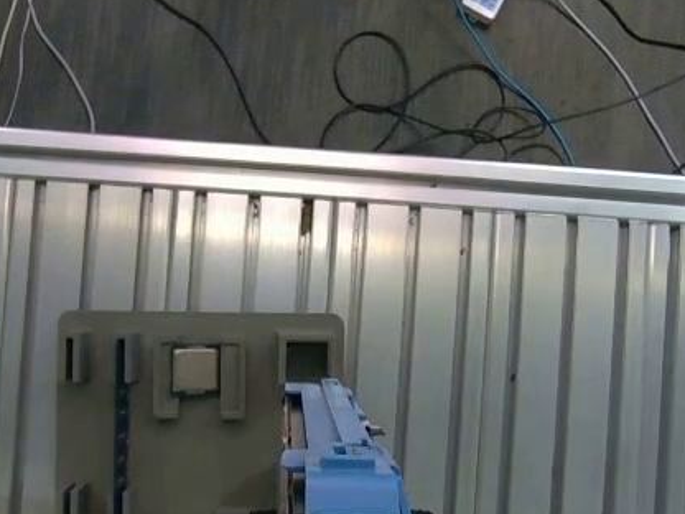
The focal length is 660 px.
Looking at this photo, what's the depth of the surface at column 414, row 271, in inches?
about 19.5 inches

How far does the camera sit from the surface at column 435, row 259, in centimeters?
about 49.6 centimeters

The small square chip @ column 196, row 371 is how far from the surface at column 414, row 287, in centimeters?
about 17.1 centimeters

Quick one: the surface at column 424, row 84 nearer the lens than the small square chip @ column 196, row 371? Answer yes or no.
no

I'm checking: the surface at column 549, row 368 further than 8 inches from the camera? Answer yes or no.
yes

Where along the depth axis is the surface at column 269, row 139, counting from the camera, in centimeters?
about 134.6 centimeters

